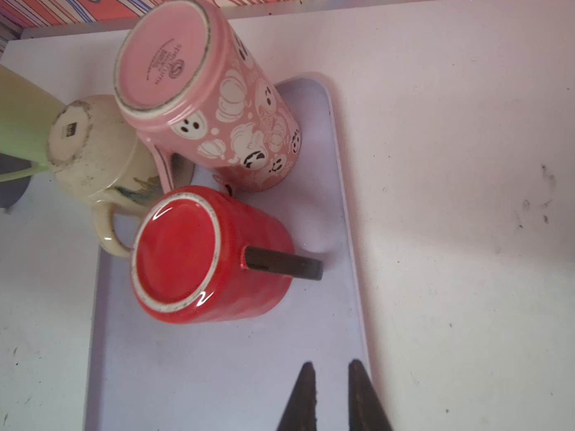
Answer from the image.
### Fill the blank with right or left so the sentence is correct for the camera view: 'The gripper is not to the ___ of the red mug at 204,255.'
left

### Which of the gripper's sides, right or left, faces away from the tall pink mug at 208,97 from the wrist camera's view?
right

